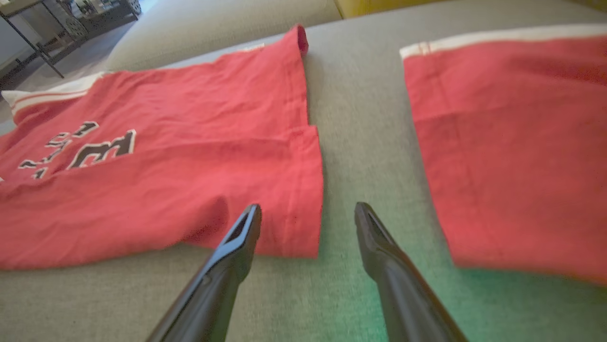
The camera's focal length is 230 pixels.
Which is nearest the camera out of the point at (226, 209) and the point at (548, 230)? point at (548, 230)
Range to the point at (134, 172) in cm? 16.2
Give me the range from the camera to the point at (315, 252). [cm] 11.9
